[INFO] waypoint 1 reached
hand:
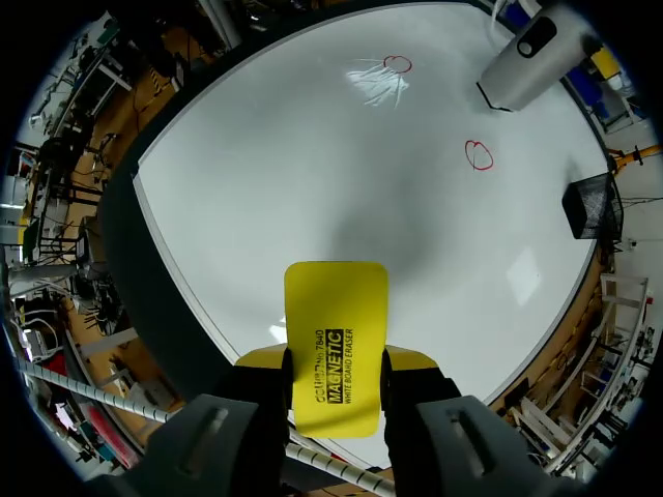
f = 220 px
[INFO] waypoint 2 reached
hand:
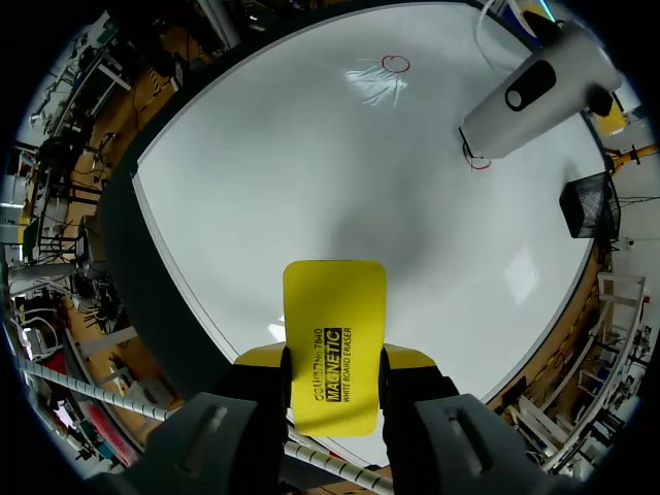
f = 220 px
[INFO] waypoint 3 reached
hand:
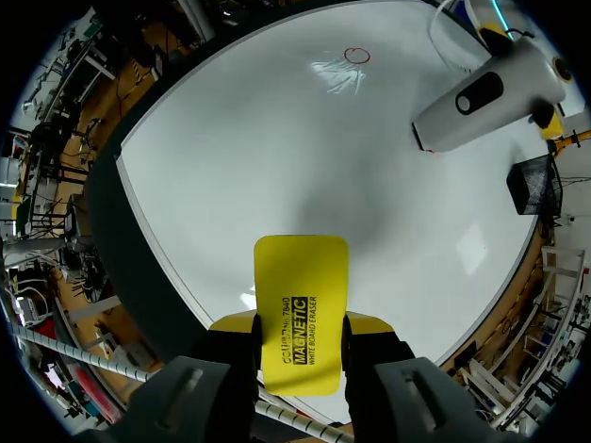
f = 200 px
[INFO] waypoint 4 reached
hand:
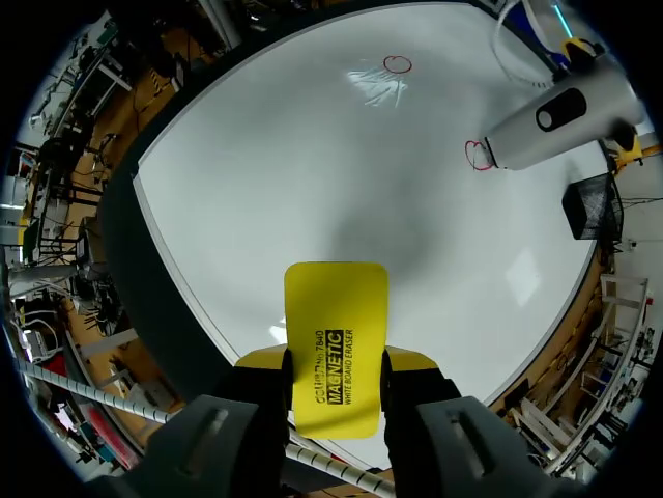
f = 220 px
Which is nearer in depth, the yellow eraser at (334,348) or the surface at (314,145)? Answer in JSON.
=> {"estimate": "yellow eraser at (334,348)"}
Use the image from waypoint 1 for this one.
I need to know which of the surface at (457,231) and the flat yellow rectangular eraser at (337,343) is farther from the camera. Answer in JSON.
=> {"estimate": "surface at (457,231)"}
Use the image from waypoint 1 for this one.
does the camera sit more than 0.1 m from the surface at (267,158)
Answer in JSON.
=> {"estimate": true}
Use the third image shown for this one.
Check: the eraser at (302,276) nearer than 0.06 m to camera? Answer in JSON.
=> {"estimate": false}
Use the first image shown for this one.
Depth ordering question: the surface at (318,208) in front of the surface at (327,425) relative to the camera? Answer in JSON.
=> {"estimate": false}
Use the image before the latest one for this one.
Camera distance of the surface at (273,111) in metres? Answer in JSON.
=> {"estimate_m": 0.20}
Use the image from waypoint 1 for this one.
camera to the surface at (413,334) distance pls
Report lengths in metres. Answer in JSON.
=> {"estimate_m": 0.19}
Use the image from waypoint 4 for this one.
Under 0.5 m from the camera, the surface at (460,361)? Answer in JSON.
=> {"estimate": true}
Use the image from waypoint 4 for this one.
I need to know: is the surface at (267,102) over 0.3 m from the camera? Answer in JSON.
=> {"estimate": false}
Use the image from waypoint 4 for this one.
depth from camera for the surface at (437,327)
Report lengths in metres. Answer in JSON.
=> {"estimate_m": 0.19}
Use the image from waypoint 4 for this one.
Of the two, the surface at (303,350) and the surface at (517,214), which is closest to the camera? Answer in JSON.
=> {"estimate": "surface at (303,350)"}
